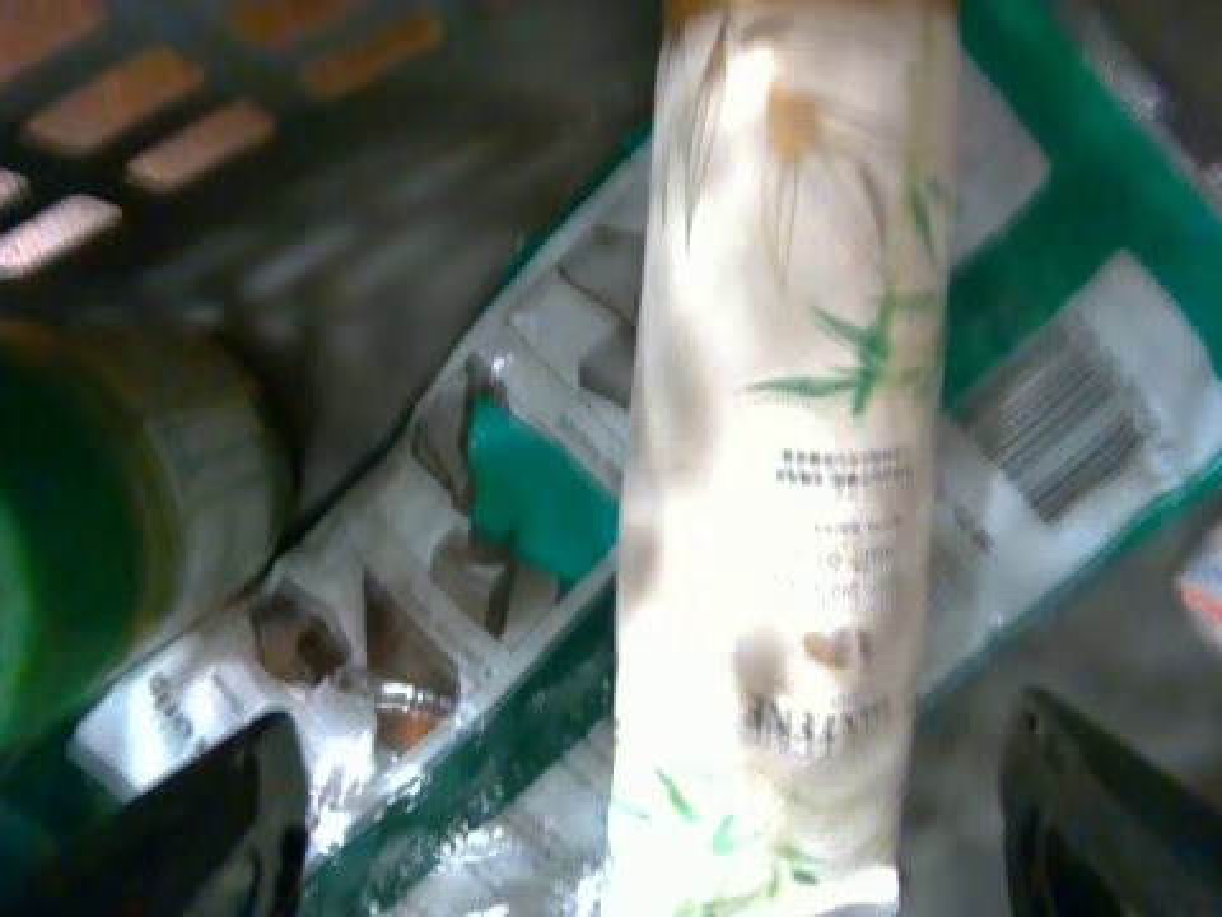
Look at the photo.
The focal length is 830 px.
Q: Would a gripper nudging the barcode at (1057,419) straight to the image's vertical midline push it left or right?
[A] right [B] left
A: [B]
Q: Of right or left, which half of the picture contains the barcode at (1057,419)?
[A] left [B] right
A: [B]
